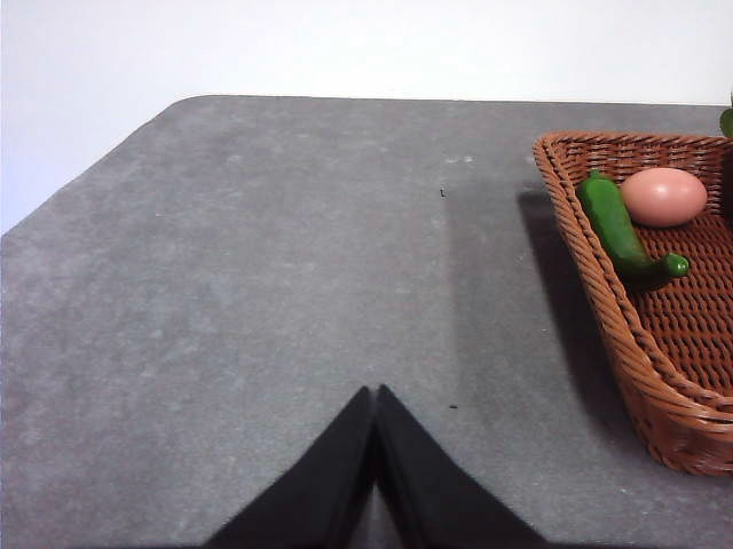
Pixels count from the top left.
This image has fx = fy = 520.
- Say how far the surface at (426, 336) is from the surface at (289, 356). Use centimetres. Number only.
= 8.2
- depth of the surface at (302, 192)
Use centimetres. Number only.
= 47.2
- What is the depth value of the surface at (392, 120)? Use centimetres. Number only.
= 63.6
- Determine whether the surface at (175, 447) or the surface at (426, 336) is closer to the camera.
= surface at (175, 447)
